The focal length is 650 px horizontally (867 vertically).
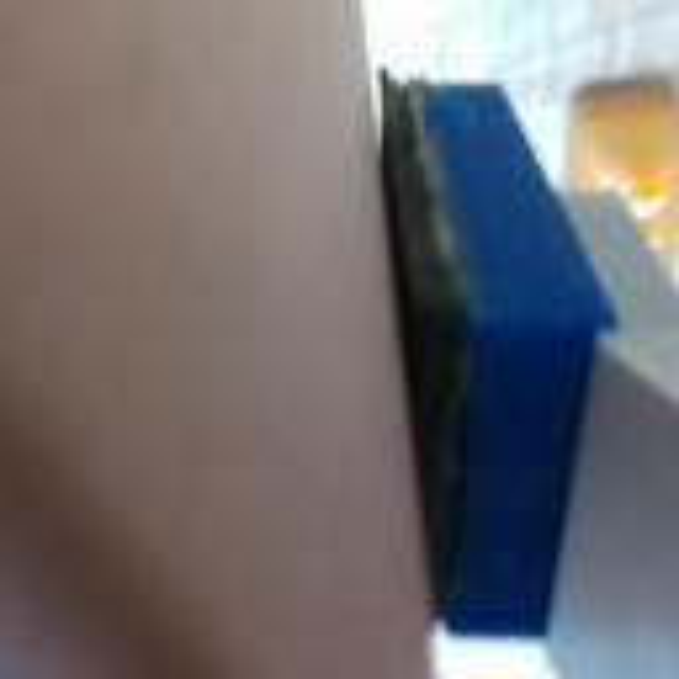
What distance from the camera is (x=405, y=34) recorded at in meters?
0.271

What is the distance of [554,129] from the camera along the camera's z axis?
286 mm

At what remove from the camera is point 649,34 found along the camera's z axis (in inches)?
10.58

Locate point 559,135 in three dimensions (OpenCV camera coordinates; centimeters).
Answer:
(9.5, -6.6, 28.7)

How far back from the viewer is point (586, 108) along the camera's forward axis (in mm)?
278

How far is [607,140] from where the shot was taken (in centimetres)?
27.4

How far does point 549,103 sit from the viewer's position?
282 millimetres

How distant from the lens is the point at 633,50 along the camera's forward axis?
27.0 cm

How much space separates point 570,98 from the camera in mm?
281

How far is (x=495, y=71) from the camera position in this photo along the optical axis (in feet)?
0.904

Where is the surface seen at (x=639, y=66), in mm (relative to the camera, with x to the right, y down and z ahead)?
(123, -84, 272)

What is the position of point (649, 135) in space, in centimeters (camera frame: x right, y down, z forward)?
(12.7, -6.2, 27.1)
